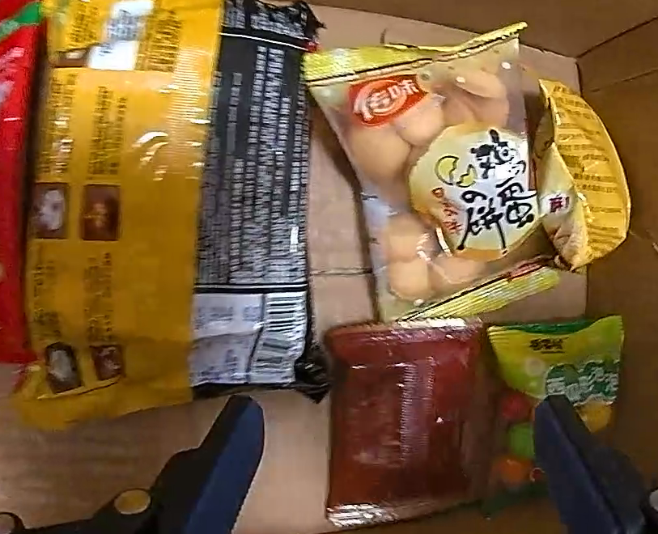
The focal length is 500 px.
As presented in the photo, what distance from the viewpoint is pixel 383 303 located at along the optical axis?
212 millimetres

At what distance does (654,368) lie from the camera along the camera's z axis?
19.6 centimetres

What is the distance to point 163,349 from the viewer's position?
0.164 meters

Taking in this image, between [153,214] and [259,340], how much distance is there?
0.059 m

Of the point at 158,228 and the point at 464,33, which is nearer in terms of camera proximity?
the point at 158,228

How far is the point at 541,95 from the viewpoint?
0.579 feet

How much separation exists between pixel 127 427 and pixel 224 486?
4.79 inches

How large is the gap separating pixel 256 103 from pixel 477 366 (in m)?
0.145

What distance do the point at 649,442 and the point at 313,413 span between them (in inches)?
6.49

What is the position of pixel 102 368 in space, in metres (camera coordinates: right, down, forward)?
(-0.082, 0.035, 0.161)

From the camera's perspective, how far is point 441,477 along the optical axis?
0.691 feet

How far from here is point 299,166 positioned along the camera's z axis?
17.5 cm

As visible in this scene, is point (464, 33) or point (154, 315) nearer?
point (154, 315)

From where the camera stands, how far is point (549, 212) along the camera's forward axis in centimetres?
18.3

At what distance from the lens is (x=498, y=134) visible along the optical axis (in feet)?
0.567

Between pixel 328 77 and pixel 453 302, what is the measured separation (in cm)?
10.9

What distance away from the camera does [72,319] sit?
5.92 inches

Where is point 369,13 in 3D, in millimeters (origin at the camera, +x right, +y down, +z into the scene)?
(16, -116, 205)

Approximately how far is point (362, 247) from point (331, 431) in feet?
0.270

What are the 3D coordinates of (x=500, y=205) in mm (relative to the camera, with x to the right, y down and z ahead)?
(65, -24, 180)
